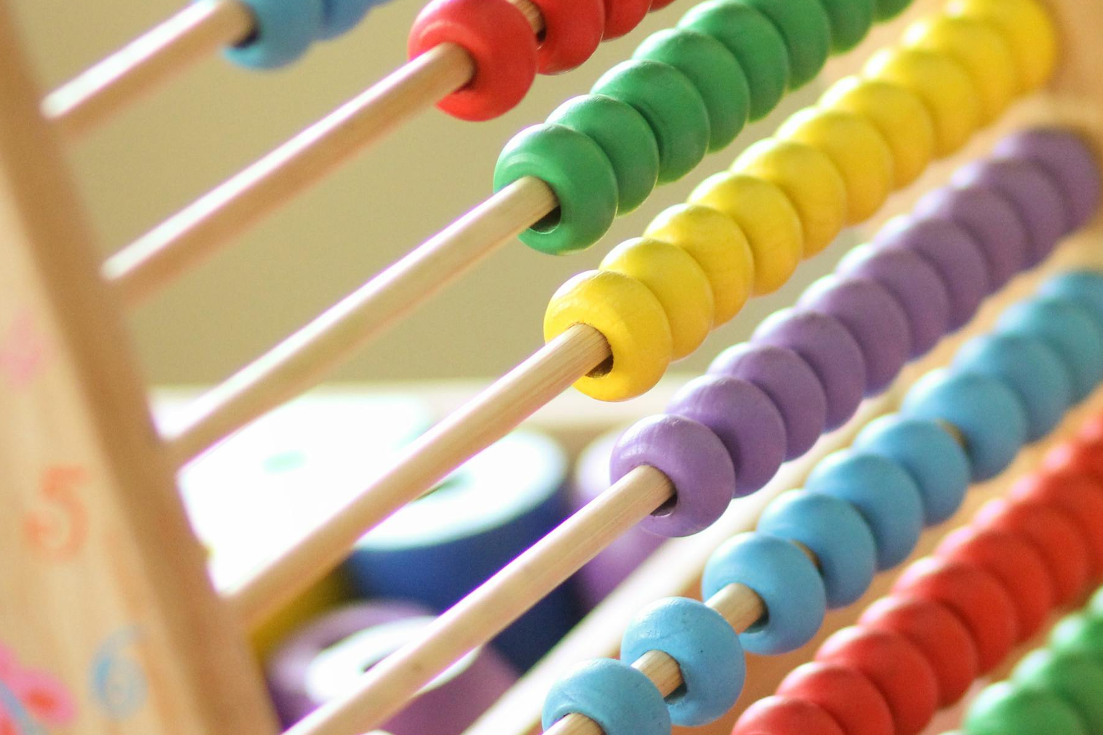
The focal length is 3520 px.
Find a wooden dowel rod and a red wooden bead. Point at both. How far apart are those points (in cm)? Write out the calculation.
Wooden dowel rod: pixel (359, 317), depth: about 43.1 cm
Red wooden bead: pixel (486, 50), depth: about 45.1 cm
Gap in the image plane: about 3.7 cm
Depth gap = 45.1 - 43.1 = 2.0 cm
Total distance = sqrt(gap in the image plane^2 + depth gap^2) = sqrt(3.7^2 + 2.0^2) = 4.2 cm
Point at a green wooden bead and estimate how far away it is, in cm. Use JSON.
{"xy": [566, 182], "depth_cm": 46.1}
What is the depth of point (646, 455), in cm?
47.2
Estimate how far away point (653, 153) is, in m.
0.47
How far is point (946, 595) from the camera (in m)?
0.51
